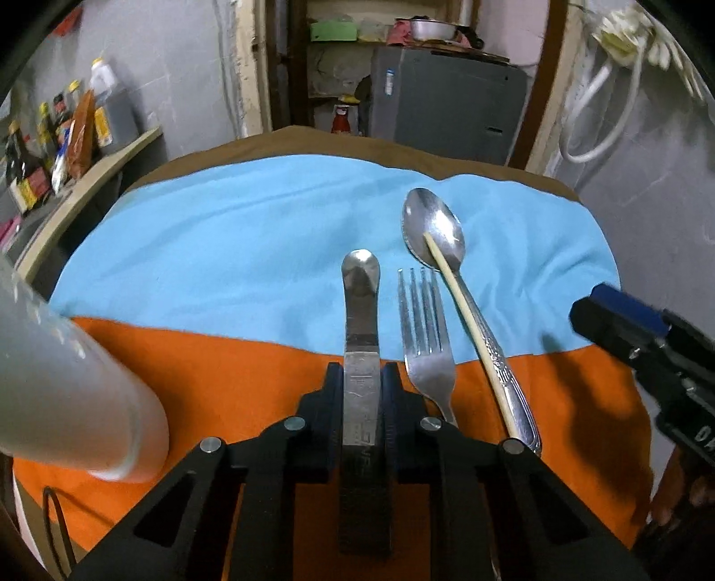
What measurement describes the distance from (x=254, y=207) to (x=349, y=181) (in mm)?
68

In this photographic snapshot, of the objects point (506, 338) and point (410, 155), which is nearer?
point (506, 338)

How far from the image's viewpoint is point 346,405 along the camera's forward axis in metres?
0.106

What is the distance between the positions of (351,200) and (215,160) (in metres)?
0.145

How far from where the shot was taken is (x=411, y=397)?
96 mm

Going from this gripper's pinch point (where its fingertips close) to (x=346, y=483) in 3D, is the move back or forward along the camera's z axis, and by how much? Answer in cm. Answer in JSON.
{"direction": "back", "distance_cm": 4.8}

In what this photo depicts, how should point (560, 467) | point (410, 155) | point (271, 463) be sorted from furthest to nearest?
1. point (410, 155)
2. point (560, 467)
3. point (271, 463)

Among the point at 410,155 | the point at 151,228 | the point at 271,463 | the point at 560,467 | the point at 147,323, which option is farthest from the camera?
the point at 410,155

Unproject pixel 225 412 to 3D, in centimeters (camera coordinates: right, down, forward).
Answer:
(-6.0, 4.9, 10.5)

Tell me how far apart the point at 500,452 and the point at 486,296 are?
0.328 ft

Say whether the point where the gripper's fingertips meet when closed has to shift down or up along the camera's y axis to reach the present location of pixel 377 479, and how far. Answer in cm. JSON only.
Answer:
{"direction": "down", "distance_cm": 2.9}

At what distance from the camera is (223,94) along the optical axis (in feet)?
1.286

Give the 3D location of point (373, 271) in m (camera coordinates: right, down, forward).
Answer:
(0.008, -0.017, 0.150)

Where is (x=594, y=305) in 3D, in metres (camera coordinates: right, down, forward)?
(0.108, 0.002, 0.093)

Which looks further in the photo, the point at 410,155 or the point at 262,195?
the point at 410,155

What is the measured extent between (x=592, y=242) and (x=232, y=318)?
0.280 meters

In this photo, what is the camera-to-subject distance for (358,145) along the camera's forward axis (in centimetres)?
23.2

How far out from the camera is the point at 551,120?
0.447 meters

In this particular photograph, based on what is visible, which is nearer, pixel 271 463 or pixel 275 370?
pixel 271 463

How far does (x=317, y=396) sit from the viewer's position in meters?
0.097

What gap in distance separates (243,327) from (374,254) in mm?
83

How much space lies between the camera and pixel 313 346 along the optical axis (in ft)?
0.423

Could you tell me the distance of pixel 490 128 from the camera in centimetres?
79.7

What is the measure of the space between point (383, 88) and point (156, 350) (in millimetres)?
1098

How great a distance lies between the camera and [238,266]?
0.145 metres

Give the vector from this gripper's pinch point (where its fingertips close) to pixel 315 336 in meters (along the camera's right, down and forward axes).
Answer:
(-0.021, -0.018, 0.001)

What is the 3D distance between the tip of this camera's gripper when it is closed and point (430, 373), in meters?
0.035
